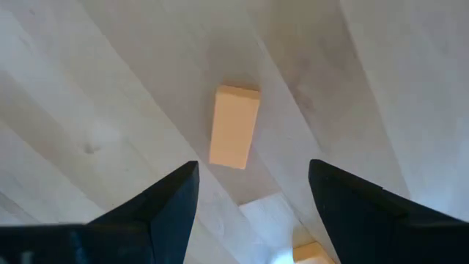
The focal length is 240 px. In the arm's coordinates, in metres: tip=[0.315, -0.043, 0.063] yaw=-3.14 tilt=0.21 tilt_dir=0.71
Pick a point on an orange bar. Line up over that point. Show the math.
Orange bar: at (234, 126)
Where the gripper would land: (264, 110)
Error right in the image ~ -0.020 m
Error up in the image ~ -0.007 m
Image right, in the arm's axes = (cos(yaw), sin(yaw)) = (cos(-3.14), sin(-3.14)) = (-1.000, -0.002)
Image up, in the arm's axes = (-sin(yaw), cos(yaw)) = (0.002, -1.000)
Move = error right * image right + error up * image up = -0.020 * (-1.000, -0.002) + (-0.007) * (0.002, -1.000) = (0.020, 0.007) m
New position = tip + move = (0.315, -0.043) + (0.020, 0.007) = (0.335, -0.036) m
Distance to move = sqrt(0.020**2 + 0.007**2) = 0.021 m
Lined up before moving (within 0.02 m)? 0.021 >= 0.02, so no
